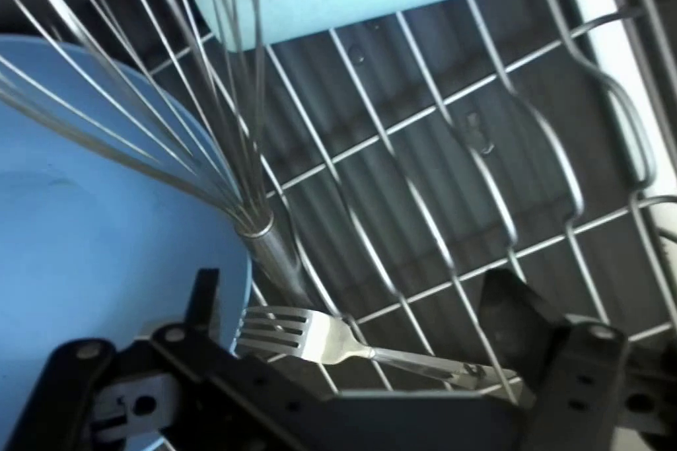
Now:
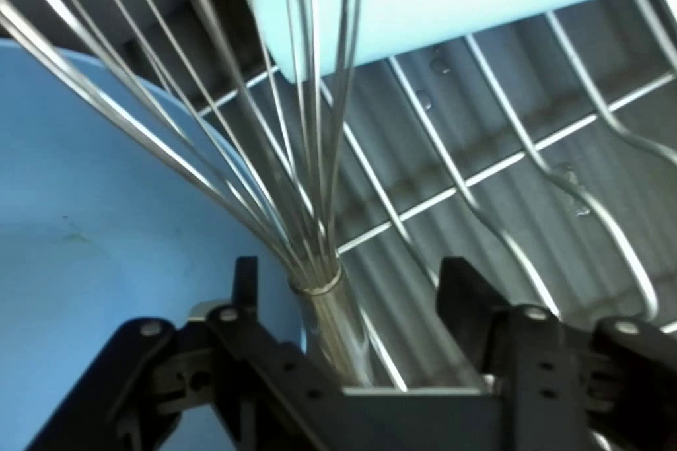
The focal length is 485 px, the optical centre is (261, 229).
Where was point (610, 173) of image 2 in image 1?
[508, 122]
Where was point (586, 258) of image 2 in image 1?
[482, 191]
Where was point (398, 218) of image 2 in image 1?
[331, 161]
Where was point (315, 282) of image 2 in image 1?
[252, 230]
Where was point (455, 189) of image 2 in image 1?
[378, 136]
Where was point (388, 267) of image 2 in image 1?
[325, 199]
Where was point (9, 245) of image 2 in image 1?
[7, 191]
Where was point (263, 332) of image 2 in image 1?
on the gripper
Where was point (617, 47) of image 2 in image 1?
[523, 12]
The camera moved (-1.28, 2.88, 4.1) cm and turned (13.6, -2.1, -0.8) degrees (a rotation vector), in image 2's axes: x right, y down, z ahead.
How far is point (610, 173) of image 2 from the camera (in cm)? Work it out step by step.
Match in image 1: (508, 122)
Lens distortion: small
Without the rotation = (508, 122) rotated by (-13.6, 2.1, 0.8) degrees = (526, 241)
Parallax in x = 526 - 610 = -84 px
Pixels from centre = 526 - 261 = 265 px
Depth = (focal length * move right - pixels from centre * move ahead) / parallax = (485 * (-1.28) - 265 * 4.1) / (-84) = (-620.8 - 1086.5) / (-84) = -1707.3 / (-84) = 20.3 cm
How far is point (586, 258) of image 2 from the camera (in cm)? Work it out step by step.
Match in image 1: (482, 191)
Lens distortion: small
Without the rotation = (482, 191) rotated by (-13.6, 2.1, 0.8) degrees = (506, 311)
Parallax in x = 506 - 586 = -80 px
Pixels from centre = 506 - 261 = 245 px
Depth = (focal length * move right - pixels from centre * move ahead) / parallax = (485 * (-1.28) - 245 * 4.1) / (-80) = (-620.8 - 1004.5) / (-80) = -1625.3 / (-80) = 20.3 cm
